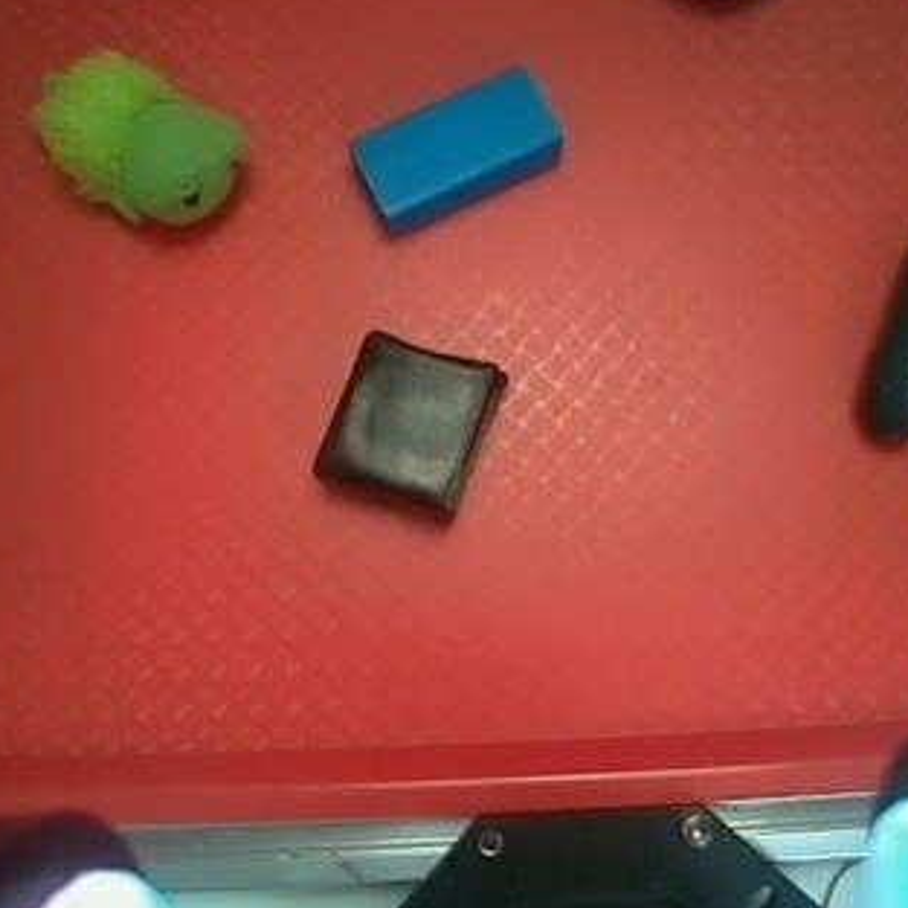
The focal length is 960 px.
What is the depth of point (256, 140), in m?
0.296
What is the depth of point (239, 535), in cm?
28.4
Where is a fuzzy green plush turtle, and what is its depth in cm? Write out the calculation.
Pixel: (146, 155)
Edges: (45, 97), (230, 189)
Size in the image = √((230 − 45)² + (189 − 97)²) = 207 px
Physical size ≈ 6.1 cm
Depth = focal length × physical size ÷ size in the image = 960 × 6.1 ÷ 207 = 28.3 cm
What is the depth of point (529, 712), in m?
0.282
